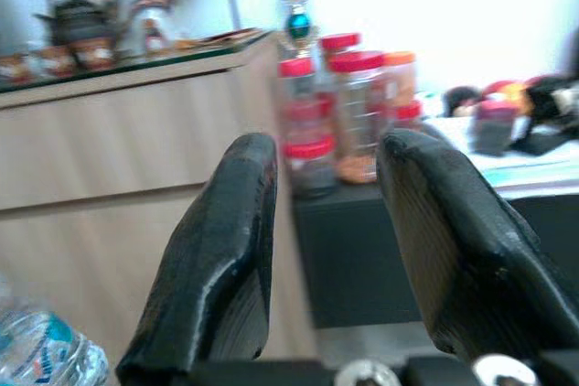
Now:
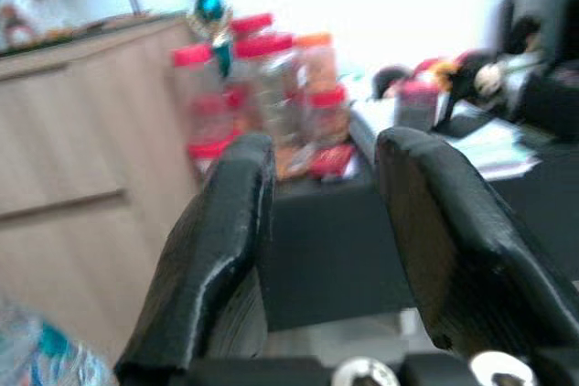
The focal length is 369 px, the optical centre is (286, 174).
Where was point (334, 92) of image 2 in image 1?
[410, 108]
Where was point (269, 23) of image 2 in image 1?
[356, 42]
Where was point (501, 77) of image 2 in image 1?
[574, 101]
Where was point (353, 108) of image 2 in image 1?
[428, 122]
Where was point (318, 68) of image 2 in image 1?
[399, 84]
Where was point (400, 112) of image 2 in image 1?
[476, 128]
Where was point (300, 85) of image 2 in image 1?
[381, 99]
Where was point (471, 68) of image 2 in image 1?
[543, 91]
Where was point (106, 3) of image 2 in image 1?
[211, 19]
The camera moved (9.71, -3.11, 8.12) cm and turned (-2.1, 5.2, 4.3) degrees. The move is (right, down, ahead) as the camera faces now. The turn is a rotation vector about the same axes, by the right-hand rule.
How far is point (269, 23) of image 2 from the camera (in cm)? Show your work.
Same point in image 1: (356, 42)
Lens distortion: small
Corrected for the turn = (356, 42) rotated by (2.1, -5.2, -4.3) degrees = (312, 25)
Parallax in x = 312 - 269 = 43 px
Pixels from centre = 312 - 286 = 26 px
Depth = (focal length * move right - pixels from centre * move ahead) / parallax = (369 * 9.71 - 26 * 8.12) / 43 = (3582.99 - 211.12) / 43 = 3371.87 / 43 = 78.4 cm
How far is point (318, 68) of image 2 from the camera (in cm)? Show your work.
Same point in image 1: (399, 84)
Lens distortion: small
Corrected for the turn = (399, 84) rotated by (2.1, -5.2, -4.3) degrees = (357, 65)
Parallax in x = 357 - 318 = 39 px
Pixels from centre = 357 - 286 = 71 px
Depth = (focal length * move right - pixels from centre * move ahead) / parallax = (369 * 9.71 - 71 * 8.12) / 39 = (3582.99 - 576.52) / 39 = 3006.47 / 39 = 77.1 cm
